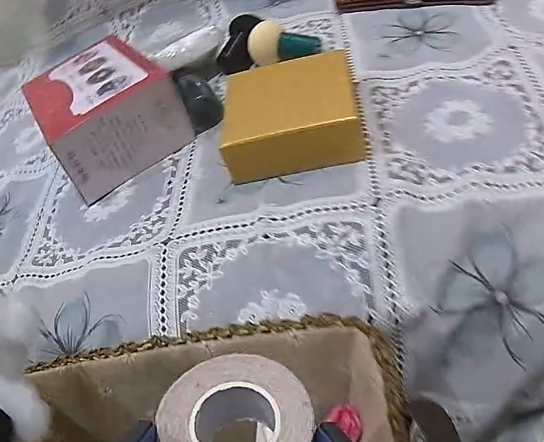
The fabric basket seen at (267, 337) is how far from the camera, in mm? That's 261 mm.
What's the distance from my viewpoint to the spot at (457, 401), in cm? It's roughly 24.6 cm from the lens.
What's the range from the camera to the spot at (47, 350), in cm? Depth: 29.4 cm.
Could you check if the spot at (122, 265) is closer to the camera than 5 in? No.
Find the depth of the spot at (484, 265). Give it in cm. I'd say 24.9 cm.
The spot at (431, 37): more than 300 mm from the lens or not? Yes.
